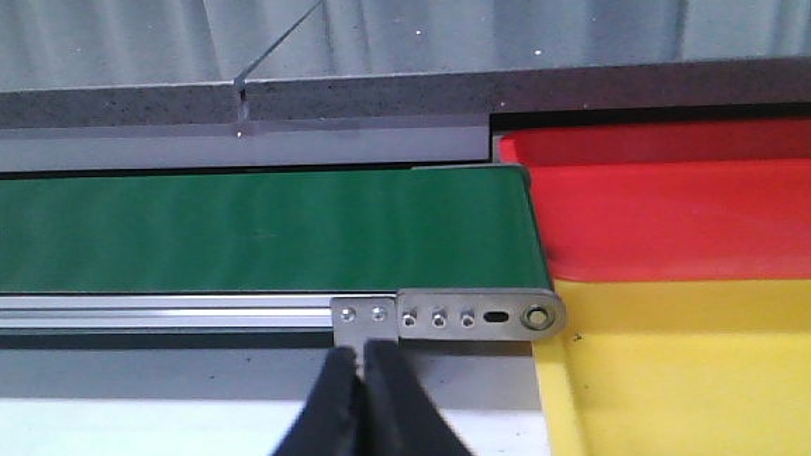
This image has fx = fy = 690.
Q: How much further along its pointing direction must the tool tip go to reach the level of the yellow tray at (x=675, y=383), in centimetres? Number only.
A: 21.2
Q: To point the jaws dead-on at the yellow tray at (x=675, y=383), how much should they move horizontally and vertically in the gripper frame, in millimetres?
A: right: 162; down: 142
